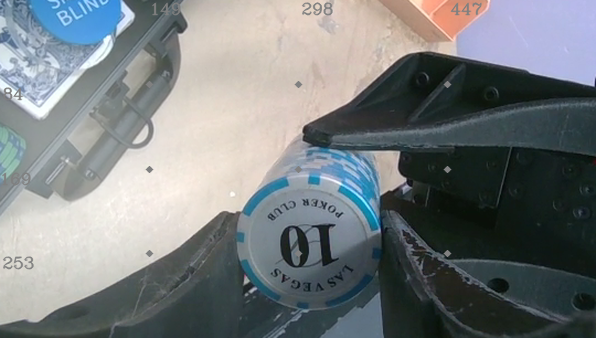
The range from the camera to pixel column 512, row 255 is 17.3 centimeters.
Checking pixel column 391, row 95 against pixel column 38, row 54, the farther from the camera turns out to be pixel column 38, row 54.
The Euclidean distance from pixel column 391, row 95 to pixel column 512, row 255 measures 7.7 centimeters.
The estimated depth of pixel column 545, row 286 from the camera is 17.3 centimeters.
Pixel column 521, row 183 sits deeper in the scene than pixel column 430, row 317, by 9.9 centimeters.
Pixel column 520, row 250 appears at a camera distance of 17.5 centimeters.
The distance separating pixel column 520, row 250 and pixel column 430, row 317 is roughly 12.3 centimeters.
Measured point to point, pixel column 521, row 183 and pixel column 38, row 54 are 25.9 centimeters apart.
